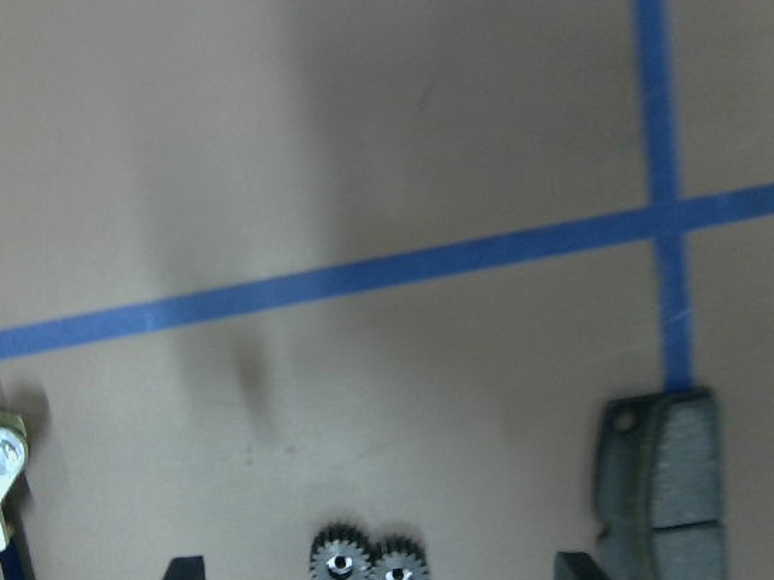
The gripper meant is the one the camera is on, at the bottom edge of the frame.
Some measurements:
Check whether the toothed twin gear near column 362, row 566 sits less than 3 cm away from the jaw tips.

No

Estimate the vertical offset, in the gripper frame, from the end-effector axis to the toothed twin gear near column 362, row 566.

2.6 cm down

